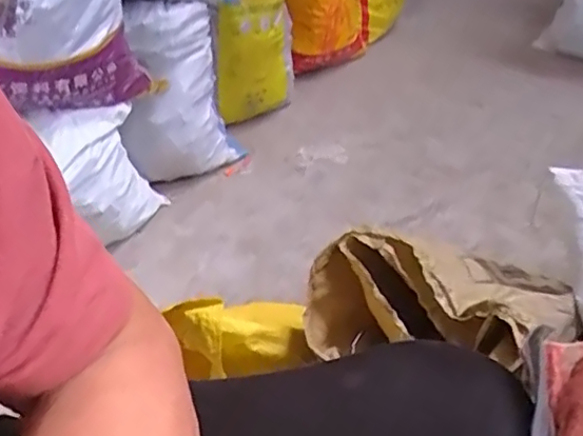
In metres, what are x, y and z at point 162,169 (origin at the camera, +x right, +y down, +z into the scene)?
(-0.237, -0.090, 1.120)

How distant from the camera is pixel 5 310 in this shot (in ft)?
0.757

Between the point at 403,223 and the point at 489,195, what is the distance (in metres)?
0.163

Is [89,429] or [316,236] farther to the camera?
[316,236]

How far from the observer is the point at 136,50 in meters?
0.969

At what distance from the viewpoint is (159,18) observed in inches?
38.34

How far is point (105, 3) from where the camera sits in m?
0.851

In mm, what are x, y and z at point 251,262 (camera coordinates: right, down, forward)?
(-72, 81, 1098)

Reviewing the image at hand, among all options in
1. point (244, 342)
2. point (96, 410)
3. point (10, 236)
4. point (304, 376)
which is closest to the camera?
point (10, 236)

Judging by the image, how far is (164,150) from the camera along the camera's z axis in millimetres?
1103

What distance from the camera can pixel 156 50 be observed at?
0.981 m

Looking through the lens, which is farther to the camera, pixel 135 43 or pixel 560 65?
pixel 560 65

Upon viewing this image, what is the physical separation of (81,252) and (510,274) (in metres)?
0.684

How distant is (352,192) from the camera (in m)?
1.211

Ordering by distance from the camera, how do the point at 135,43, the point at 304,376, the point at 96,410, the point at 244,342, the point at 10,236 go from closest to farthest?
1. the point at 10,236
2. the point at 96,410
3. the point at 304,376
4. the point at 244,342
5. the point at 135,43

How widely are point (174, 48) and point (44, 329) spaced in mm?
823

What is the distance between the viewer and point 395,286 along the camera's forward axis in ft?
2.241

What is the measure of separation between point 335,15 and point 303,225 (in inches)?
17.38

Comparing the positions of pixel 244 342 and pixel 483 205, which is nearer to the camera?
pixel 244 342

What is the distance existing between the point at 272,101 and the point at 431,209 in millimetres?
392

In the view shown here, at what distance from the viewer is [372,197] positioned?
116.6 cm

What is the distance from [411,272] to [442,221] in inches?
18.98

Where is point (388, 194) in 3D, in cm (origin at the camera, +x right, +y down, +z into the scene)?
(18.0, -4.4, 113.3)
